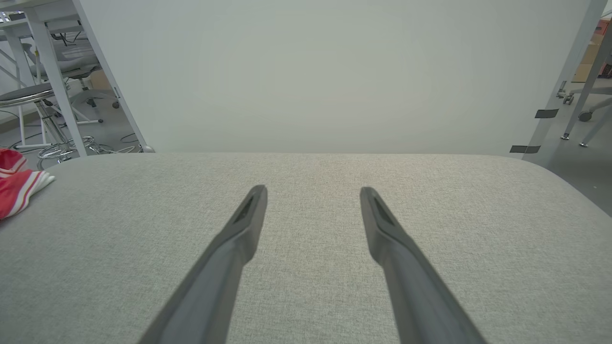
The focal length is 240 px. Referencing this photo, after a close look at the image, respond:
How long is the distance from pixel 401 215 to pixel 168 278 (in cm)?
27.4

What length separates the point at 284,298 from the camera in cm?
21.5

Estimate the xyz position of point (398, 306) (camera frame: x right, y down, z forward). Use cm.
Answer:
(2.7, 3.9, 6.7)

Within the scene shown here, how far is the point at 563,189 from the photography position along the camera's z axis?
0.334 metres

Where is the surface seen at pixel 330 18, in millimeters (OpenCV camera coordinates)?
(53, -331, 503)

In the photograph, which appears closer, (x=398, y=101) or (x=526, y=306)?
(x=526, y=306)

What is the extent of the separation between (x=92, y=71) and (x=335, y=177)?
285.1 cm

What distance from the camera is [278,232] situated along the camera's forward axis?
0.921 feet

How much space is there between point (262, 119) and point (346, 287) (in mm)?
552

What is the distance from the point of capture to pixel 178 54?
0.622 meters

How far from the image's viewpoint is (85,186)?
409 millimetres

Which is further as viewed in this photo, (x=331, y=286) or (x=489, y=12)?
(x=489, y=12)

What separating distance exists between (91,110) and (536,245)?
328.7 centimetres

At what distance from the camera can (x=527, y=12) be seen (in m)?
0.420

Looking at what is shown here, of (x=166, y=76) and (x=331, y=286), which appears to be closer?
(x=331, y=286)

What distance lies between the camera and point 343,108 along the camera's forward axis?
608 millimetres

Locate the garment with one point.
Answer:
[16,189]

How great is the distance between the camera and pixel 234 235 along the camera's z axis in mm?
79
